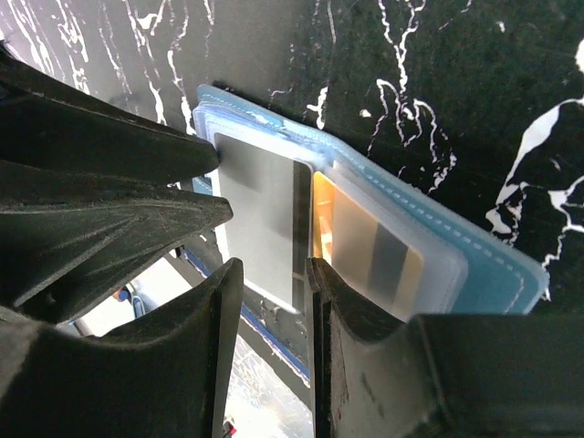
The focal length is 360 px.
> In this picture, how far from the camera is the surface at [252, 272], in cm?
19.3 cm
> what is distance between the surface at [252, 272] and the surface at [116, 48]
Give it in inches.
6.6 in
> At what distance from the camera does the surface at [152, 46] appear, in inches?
7.5 in
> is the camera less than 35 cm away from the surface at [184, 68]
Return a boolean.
true
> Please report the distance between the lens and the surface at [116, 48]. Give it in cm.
22.5 cm
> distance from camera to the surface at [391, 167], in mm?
118 mm
